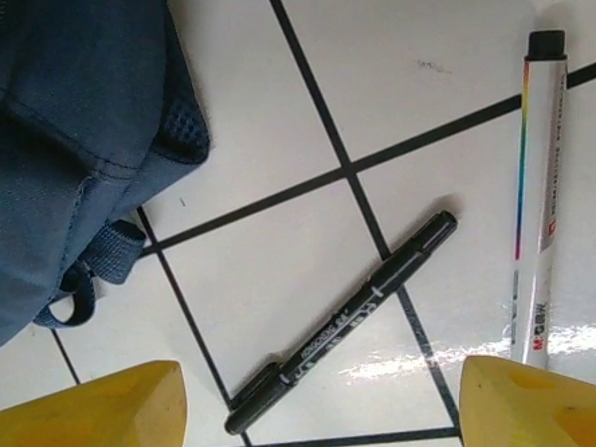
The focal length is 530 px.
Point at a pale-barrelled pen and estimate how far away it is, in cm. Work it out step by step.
Position in the image: (532, 199)
Opposite edges: (517, 196), (557, 199)
Apparent size = √((557 - 517)² + (199 - 196)²) = 40 px
True size ≈ 1.1 cm
Depth = focal length · true size / apparent size = 530 · 1.1 / 40 = 14.6 cm
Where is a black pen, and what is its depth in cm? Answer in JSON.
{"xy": [342, 322], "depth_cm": 18.7}
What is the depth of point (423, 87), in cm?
16.2
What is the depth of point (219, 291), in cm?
22.1
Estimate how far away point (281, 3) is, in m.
0.176
